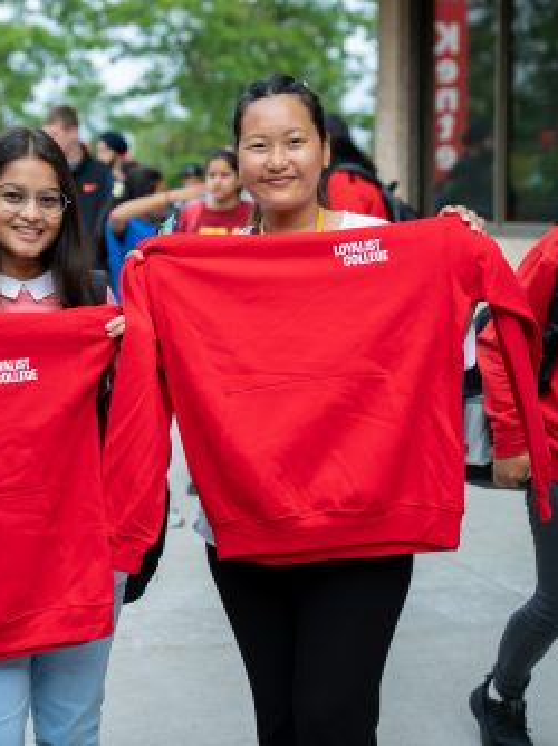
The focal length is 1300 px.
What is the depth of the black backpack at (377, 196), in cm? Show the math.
Opposite edges: (326, 190), (414, 211)
Physical size ~ 36.0 cm
Apparent size = sqrt((414 - 326)**2 + (211 - 190)**2) = 90 px
Distance = focal length * physical size / apparent size = 1300 * 36.0 / 90 = 520.0 cm
